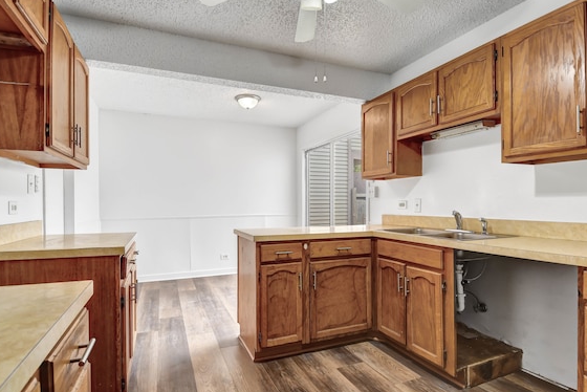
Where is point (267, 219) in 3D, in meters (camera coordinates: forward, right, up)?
(5.60, -0.44, -0.40)

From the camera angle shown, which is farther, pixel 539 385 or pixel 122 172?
pixel 122 172

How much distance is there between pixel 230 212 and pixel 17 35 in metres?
4.04

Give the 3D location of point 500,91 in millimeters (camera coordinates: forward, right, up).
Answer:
(2044, 1262, 637)

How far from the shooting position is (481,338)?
2454 millimetres

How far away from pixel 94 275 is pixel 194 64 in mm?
1720

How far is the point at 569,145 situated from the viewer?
67.0 inches

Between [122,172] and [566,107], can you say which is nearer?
[566,107]

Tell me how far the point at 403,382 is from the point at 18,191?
2.69 meters

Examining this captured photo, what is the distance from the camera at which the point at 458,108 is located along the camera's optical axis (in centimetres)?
231

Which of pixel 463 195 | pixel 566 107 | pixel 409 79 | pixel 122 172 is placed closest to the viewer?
pixel 566 107

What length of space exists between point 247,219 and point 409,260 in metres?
3.49

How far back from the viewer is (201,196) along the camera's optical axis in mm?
5125

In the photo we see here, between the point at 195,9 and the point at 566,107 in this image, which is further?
the point at 195,9

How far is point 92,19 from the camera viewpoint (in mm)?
2308

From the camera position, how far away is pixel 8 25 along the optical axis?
132cm

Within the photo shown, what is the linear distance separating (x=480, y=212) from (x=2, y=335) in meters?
2.70

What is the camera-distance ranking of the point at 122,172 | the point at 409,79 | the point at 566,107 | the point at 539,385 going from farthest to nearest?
the point at 122,172 → the point at 409,79 → the point at 539,385 → the point at 566,107

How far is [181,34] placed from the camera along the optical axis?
8.29 feet

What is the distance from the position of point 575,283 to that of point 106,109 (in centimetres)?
526

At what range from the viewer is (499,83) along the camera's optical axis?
6.75 feet

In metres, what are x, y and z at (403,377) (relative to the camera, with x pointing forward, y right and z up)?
(2.16, 0.71, -1.18)

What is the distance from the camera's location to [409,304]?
2.35m
